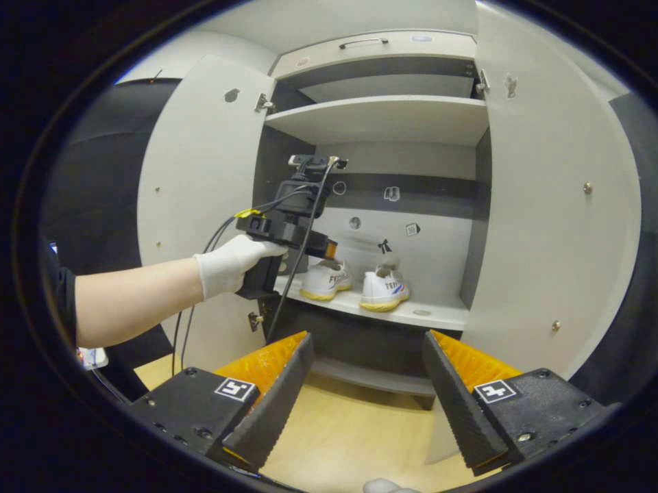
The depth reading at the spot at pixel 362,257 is 65.1cm.
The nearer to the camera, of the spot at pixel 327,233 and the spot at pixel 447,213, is the spot at pixel 447,213.
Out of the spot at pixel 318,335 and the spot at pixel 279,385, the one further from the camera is the spot at pixel 318,335.
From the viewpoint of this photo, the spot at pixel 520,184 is 15.6cm away.
